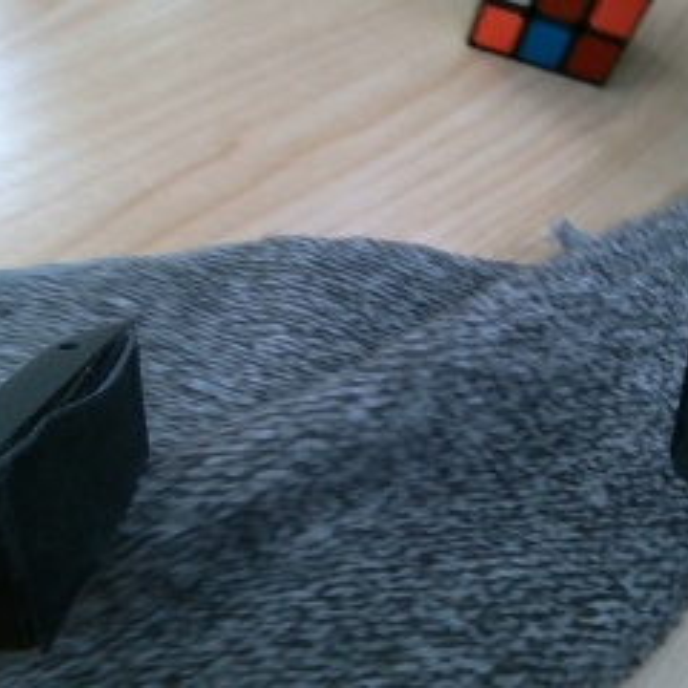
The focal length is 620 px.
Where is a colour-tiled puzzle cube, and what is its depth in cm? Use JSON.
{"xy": [563, 35], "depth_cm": 22.8}
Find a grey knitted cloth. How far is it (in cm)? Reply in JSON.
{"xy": [417, 520], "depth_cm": 11.9}
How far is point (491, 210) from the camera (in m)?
0.19
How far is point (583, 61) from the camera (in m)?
0.23
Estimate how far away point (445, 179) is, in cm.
19.7
